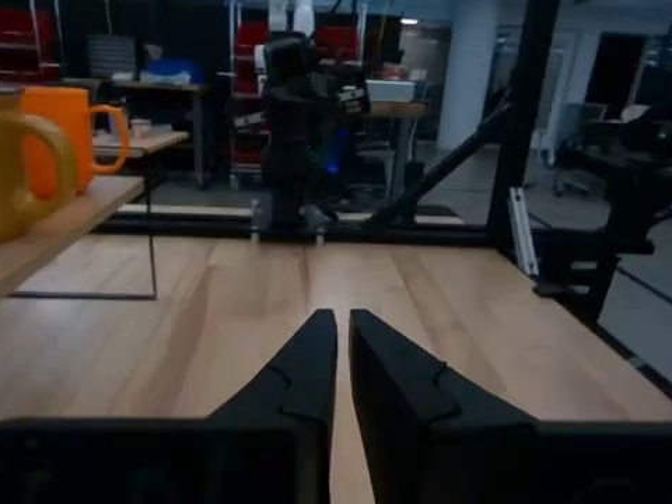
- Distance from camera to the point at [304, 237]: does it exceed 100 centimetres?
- no
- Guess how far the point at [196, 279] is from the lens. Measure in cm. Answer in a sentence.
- From the viewpoint of this photo, the point at [196, 279] is 59.3 centimetres away.
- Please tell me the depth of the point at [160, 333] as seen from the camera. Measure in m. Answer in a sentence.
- Measured from the camera, the point at [160, 333] is 0.463 metres away.
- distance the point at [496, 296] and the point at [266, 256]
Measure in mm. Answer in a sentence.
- The actual distance between the point at [496, 296] and the point at [266, 256] is close to 332 millimetres.
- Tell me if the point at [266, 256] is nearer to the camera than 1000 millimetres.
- yes
